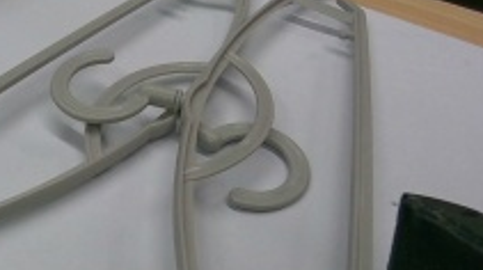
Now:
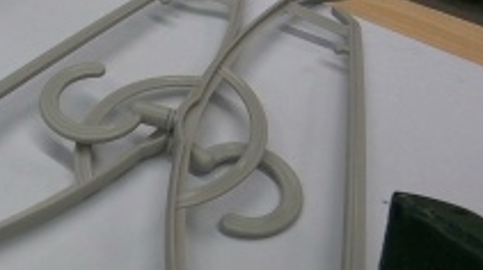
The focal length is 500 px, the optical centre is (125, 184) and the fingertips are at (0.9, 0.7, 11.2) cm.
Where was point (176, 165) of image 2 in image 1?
[183, 143]
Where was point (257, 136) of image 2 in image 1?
[263, 115]
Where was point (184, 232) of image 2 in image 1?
[192, 204]
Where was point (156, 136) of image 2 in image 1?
[164, 117]
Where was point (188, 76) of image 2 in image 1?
[195, 63]
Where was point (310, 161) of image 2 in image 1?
[316, 139]
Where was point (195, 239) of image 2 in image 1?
[203, 212]
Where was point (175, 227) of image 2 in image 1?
[182, 199]
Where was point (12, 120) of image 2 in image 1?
[24, 105]
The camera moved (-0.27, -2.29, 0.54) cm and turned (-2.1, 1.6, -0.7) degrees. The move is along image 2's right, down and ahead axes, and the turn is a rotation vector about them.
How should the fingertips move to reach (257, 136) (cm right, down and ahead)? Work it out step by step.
In image 1: (263, 115)
Lens distortion: small
Corrected for the turn = (263, 115) rotated by (2.1, -1.6, 0.7) degrees = (250, 98)
Parallax in y = 98 - 136 = -38 px
Pixels from centre = 98 - 184 = -86 px
Depth = (focal length × move down - pixels from centre × move ahead) / parallax = (500 × (-2.29) - (-86) × 0.54) / (-38) = (-1145 - (-46.44)) / (-38) = -1098.56 / (-38) = 28.9 cm
Right of the camera = (x - centre x) × depth / focal length = (257 - 125) × 28.9 / 500 = 7.6 cm
Down from the camera = (y - centre y) × depth / focal length = (136 - 184) × 28.9 / 500 = -2.8 cm
From the fingertips = (right, down, depth) - fingertips = (7.6, -2.8, 28.9) - (0.9, 0.7, 11.2) = (6.7, -3.5, 17.7) cm
Is that point where the fingertips would close? no
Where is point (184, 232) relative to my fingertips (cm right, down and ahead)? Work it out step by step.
In image 1: (192, 204)
Lens distortion: small
Corrected for the turn = (192, 204) rotated by (2.1, -1.6, 0.7) degrees = (178, 186)
Parallax in y = 186 - 232 = -46 px
Pixels from centre = 186 - 184 = 2 px
Depth = (focal length × move down - pixels from centre × move ahead) / parallax = (500 × (-2.29) - 2 × 0.54) / (-46) = (-1145 - 1.08) / (-46) = -1146.08 / (-46) = 24.9 cm
Right of the camera = (x - centre x) × depth / focal length = (184 - 125) × 24.9 / 500 = 2.9 cm
Down from the camera = (y - centre y) × depth / focal length = (232 - 184) × 24.9 / 500 = 2.4 cm
From the fingertips = (right, down, depth) - fingertips = (2.9, 2.4, 24.9) - (0.9, 0.7, 11.2) = (2.0, 1.7, 13.7) cm
Is that point where the fingertips would close? no
